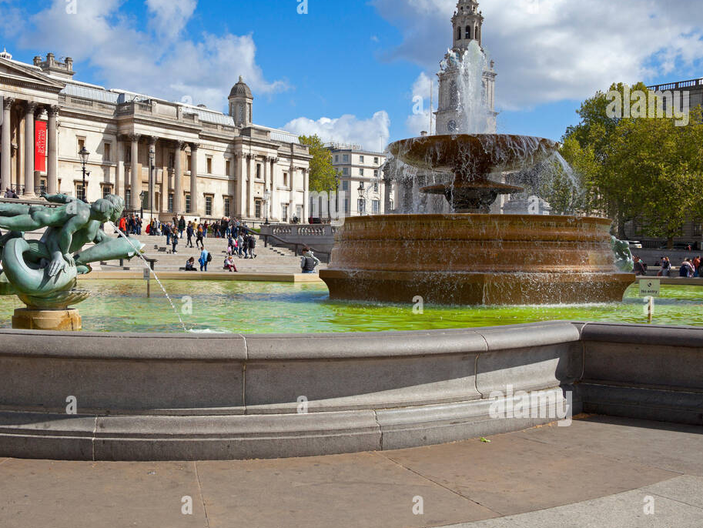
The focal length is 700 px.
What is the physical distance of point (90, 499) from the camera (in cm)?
383

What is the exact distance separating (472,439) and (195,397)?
2.09m

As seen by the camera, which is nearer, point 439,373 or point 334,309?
point 439,373

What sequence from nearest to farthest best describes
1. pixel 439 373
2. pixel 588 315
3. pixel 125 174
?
pixel 439 373 < pixel 588 315 < pixel 125 174

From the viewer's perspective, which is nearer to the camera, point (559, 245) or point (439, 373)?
point (439, 373)

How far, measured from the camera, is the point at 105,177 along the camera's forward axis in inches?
2900

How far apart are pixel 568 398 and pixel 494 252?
5.13 meters

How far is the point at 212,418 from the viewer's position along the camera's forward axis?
4639 millimetres

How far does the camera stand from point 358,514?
148 inches

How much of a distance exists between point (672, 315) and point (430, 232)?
3632 mm

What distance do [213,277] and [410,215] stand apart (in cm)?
735

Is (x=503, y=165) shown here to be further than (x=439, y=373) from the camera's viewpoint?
Yes

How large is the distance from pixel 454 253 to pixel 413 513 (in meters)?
7.56

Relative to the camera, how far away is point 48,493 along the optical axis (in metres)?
3.88

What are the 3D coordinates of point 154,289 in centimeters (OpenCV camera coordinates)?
(-403, 53, 1418)

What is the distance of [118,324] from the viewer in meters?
8.46

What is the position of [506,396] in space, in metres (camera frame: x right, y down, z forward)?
(1.21, 1.04, 5.65)

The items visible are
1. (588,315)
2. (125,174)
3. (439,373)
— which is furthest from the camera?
(125,174)

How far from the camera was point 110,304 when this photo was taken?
11.2 meters

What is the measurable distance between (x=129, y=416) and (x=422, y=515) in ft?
6.64

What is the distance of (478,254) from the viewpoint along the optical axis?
11036 millimetres

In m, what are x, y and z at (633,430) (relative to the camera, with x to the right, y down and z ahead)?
(2.19, 1.30, 5.72)

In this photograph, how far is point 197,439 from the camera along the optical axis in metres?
4.55
